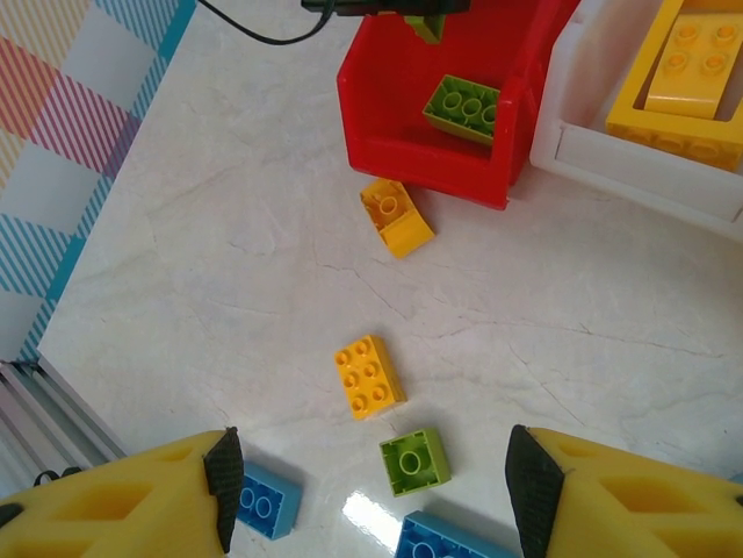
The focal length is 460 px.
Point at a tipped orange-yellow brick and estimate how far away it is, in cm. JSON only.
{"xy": [396, 217], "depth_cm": 31.7}
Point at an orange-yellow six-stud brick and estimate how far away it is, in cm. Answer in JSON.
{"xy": [370, 376], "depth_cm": 29.4}
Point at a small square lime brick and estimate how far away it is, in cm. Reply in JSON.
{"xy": [413, 460], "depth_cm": 27.4}
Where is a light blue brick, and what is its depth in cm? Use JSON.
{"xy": [265, 502], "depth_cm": 31.6}
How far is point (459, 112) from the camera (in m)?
0.30
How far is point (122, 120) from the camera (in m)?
0.58
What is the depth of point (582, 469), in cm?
7.1
